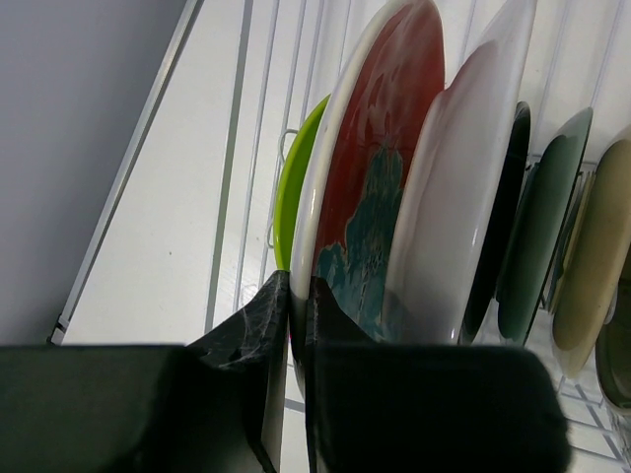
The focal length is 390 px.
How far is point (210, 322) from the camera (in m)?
0.388
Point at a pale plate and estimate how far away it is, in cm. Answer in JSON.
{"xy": [392, 76], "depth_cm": 15.8}
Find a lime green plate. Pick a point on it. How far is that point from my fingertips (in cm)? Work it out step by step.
Where the fingertips would meet: pixel (299, 283), depth: about 14.9 cm
Lime green plate: pixel (290, 186), depth: about 20.2 cm
Ahead = object depth - fingertip depth = 20.2 - 14.9 = 5.3 cm
Right of the fingertips: about -0.7 cm
Down from the fingertips: about -4.4 cm
Distance = sqrt(ahead^2 + right^2 + down^2) = sqrt(5.3^2 + (-0.7)^2 + (-4.4)^2) = 6.9 cm
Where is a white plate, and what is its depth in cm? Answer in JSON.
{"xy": [463, 143], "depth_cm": 11.8}
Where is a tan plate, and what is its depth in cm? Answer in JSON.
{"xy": [593, 275], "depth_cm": 17.1}
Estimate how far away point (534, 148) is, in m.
0.292
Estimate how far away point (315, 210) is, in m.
0.119
